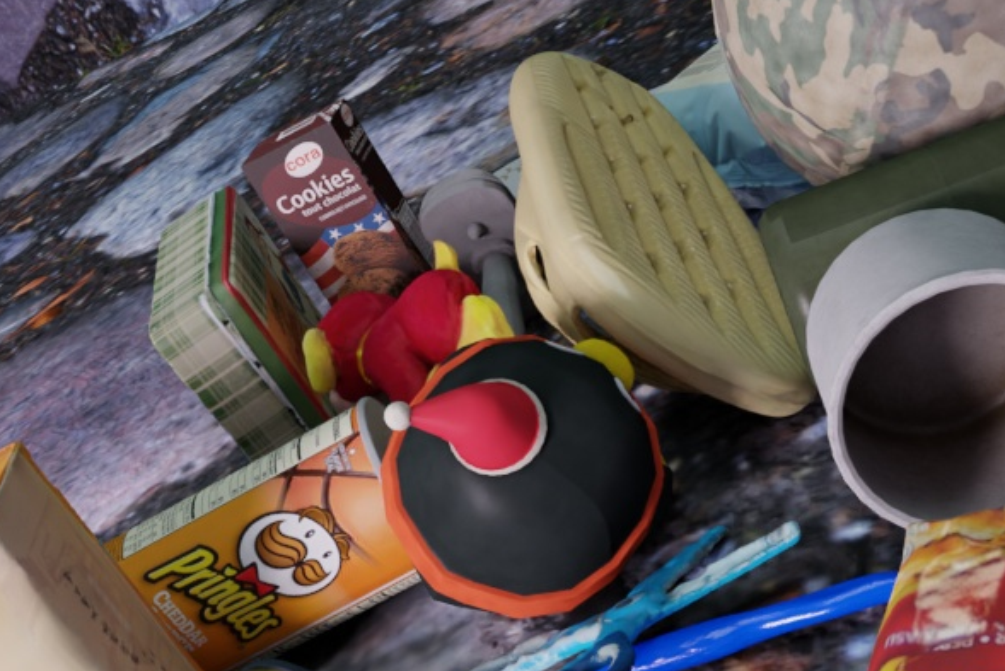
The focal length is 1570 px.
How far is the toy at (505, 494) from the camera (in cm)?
52.6
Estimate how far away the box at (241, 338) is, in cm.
80.8
